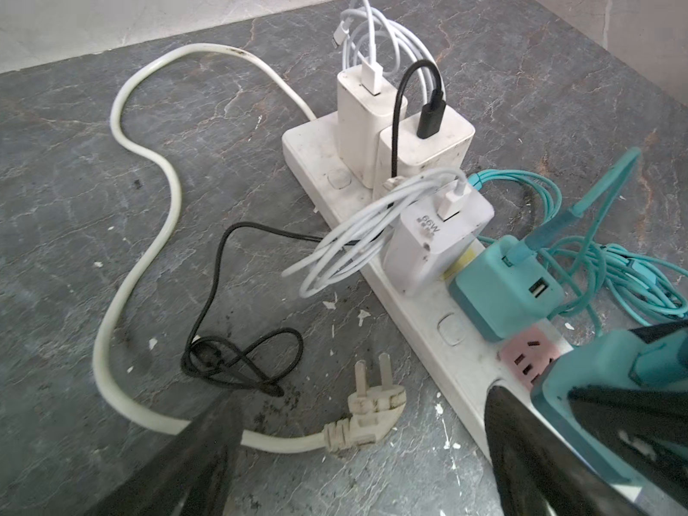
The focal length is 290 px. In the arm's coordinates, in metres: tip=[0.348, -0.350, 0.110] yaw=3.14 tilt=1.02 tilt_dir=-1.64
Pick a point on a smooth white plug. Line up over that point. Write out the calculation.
Smooth white plug: pixel (378, 403)
Where the gripper would land: (350, 419)
Gap right in the picture ~ 0.016 m
Gap up in the picture ~ 0.007 m
Picture right, in the arm's axes = (cos(yaw), sin(yaw)) = (cos(3.14), sin(3.14)) = (-1.000, 0.002)
Picture up, in the arm's axes = (-sin(yaw), cos(yaw)) = (-0.002, -1.000)
Move = gap right * picture right + gap up * picture up = 0.016 * (-1.000, 0.002) + 0.007 * (-0.002, -1.000) = (-0.016, -0.007) m
New position = tip + move = (0.348, -0.350) + (-0.016, -0.007) = (0.332, -0.357) m
Length of the move = sqrt((-0.016)**2 + (-0.007)**2) = 0.017 m
Lined up already (within 0.02 m)? 0.017 < 0.02, so yes
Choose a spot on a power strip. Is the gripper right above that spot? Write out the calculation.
Power strip: pixel (458, 357)
Where the gripper would land: (350, 419)
Gap right in the picture ~ 0.062 m
Gap up in the picture ~ 0.029 m
Picture right, in the arm's axes = (cos(yaw), sin(yaw)) = (cos(3.14), sin(3.14)) = (-1.000, 0.002)
Picture up, in the arm's axes = (-sin(yaw), cos(yaw)) = (-0.002, -1.000)
Move = gap right * picture right + gap up * picture up = 0.062 * (-1.000, 0.002) + 0.029 * (-0.002, -1.000) = (-0.062, -0.029) m
New position = tip + move = (0.348, -0.350) + (-0.062, -0.029) = (0.286, -0.379) m
Length of the move = sqrt((-0.062)**2 + (-0.029)**2) = 0.068 m
Lined up (within 0.02 m)? 0.068 >= 0.02, so no
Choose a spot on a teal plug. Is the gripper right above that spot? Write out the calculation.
Teal plug: pixel (507, 296)
Where the gripper would land: (350, 419)
Gap right in the picture ~ 0.074 m
Gap up in the picture ~ 0.049 m
Picture right, in the arm's axes = (cos(yaw), sin(yaw)) = (cos(3.14), sin(3.14)) = (-1.000, 0.002)
Picture up, in the arm's axes = (-sin(yaw), cos(yaw)) = (-0.002, -1.000)
Move = gap right * picture right + gap up * picture up = 0.074 * (-1.000, 0.002) + 0.049 * (-0.002, -1.000) = (-0.074, -0.049) m
New position = tip + move = (0.348, -0.350) + (-0.074, -0.049) = (0.274, -0.399) m
Length of the move = sqrt((-0.074)**2 + (-0.049)**2) = 0.089 m
Lined up (within 0.02 m)? 0.089 >= 0.02, so no
